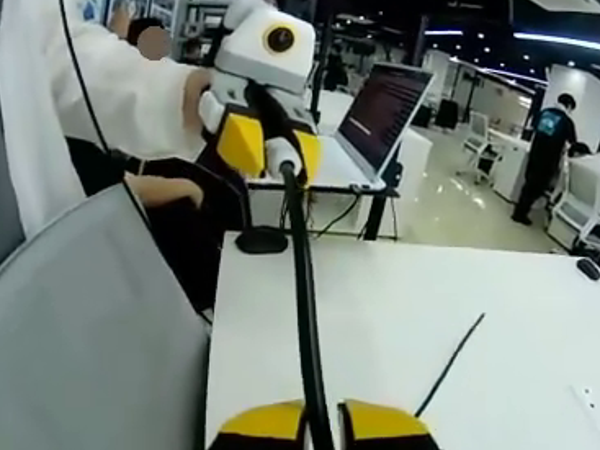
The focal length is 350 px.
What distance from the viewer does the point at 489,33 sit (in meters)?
4.526

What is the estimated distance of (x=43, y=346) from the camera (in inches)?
7.97

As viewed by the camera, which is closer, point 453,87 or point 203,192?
point 203,192

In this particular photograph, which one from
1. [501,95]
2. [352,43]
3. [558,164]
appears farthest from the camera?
[501,95]

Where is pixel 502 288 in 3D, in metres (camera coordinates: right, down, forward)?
(0.447, 0.137, 0.657)

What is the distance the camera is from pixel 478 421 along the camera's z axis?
359 mm

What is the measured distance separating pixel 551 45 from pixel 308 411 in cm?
665.8

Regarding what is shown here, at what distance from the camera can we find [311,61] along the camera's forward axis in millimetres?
272

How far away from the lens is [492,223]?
117.10 inches

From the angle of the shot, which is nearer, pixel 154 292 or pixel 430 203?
pixel 154 292

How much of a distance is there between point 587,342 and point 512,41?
6.008m

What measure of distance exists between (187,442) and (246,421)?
1.042 ft

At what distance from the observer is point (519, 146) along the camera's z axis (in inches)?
135.73

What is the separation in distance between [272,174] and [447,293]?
544 mm

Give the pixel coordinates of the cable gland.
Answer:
(286, 159)

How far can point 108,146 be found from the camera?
0.353 meters

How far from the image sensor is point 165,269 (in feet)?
1.301

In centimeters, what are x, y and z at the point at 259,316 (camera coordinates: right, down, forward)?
(-6.3, 13.7, 50.4)
